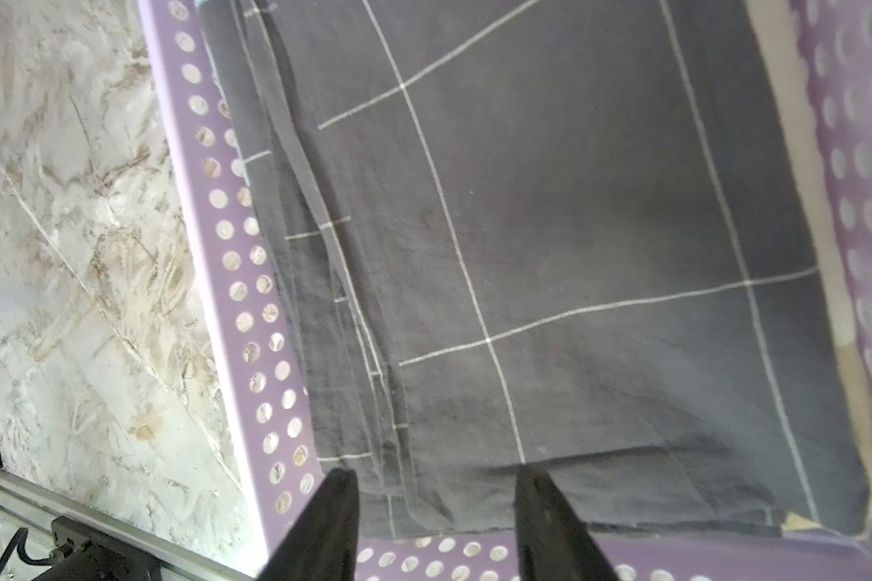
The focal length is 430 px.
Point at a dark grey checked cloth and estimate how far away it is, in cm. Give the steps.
Location: (483, 46)
Edges: (279, 286), (784, 149)
Span in the image = √((784 − 279)² + (286 − 149)²) = 523 px
True span ≈ 19.6 cm
Depth = focal length × true span / span in the image = 430 × 19.6 / 523 = 16.1 cm
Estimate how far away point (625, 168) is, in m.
0.14
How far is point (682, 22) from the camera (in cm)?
12.4
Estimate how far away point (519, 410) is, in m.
0.17
